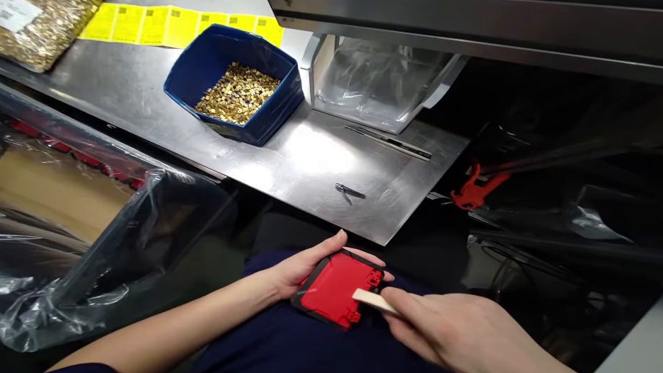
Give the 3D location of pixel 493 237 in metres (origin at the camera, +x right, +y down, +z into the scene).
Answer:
(0.695, 0.295, 0.979)

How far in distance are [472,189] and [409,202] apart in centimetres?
17.2

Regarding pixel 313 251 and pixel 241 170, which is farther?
pixel 241 170

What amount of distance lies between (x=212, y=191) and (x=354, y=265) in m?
0.35

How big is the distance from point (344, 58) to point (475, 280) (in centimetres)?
116.8

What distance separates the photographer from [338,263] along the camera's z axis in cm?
25.2

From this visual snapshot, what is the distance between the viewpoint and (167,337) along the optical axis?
197mm

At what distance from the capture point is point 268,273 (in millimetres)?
257

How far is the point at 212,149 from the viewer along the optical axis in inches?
16.05

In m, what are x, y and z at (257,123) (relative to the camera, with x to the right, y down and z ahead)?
(-0.109, -0.120, 0.341)

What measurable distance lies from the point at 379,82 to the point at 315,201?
0.28m

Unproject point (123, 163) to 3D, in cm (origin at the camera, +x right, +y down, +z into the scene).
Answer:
(-31.1, -4.6, 32.6)

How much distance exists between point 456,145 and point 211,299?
0.48 metres

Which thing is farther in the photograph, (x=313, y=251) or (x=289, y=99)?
(x=289, y=99)

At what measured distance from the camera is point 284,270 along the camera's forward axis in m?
0.25

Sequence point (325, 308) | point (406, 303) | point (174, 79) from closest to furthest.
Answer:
point (406, 303) → point (325, 308) → point (174, 79)

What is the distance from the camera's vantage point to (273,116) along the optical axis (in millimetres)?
367

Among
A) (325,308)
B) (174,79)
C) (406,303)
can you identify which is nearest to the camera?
(406,303)

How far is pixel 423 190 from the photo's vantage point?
405 mm

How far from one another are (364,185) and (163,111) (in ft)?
1.32

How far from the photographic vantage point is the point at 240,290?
9.52 inches

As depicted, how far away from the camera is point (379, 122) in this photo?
411 millimetres
